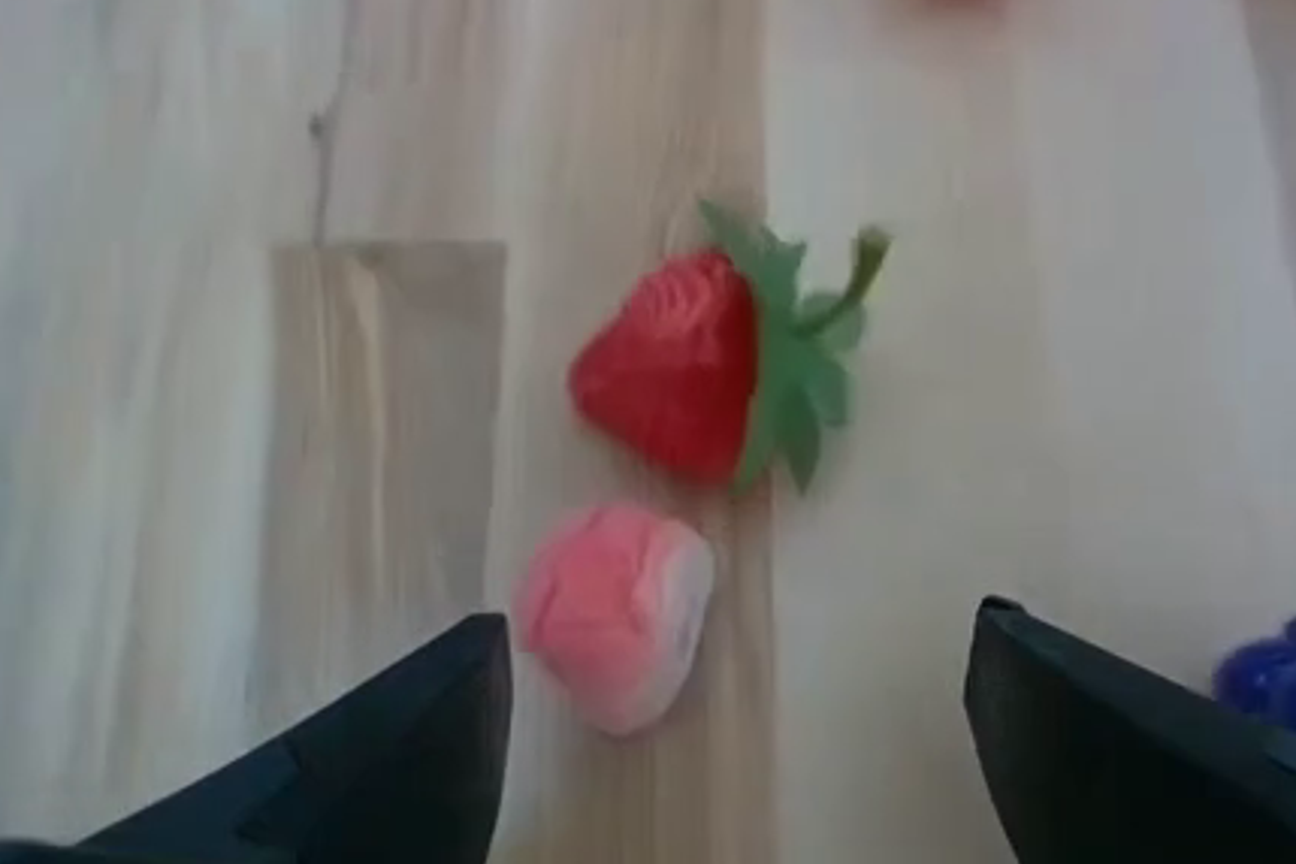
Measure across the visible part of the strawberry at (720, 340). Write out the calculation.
True span ≈ 3.4 cm
Edge pixels: (617, 315), (843, 370)
Span in the image = √((843 - 617)² + (370 - 315)²) = 233 px
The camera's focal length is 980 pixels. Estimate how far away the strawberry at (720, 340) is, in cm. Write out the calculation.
Depth = focal length × true span / span in the image = 980 × 3.4 / 233 = 14.3 cm
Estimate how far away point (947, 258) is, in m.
0.16
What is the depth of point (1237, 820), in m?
0.06
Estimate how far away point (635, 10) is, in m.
0.18
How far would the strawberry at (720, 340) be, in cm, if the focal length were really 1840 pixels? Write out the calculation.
Depth = focal length × true span / span in the image = 1840 × 3.4 / 233 = 26.8 cm
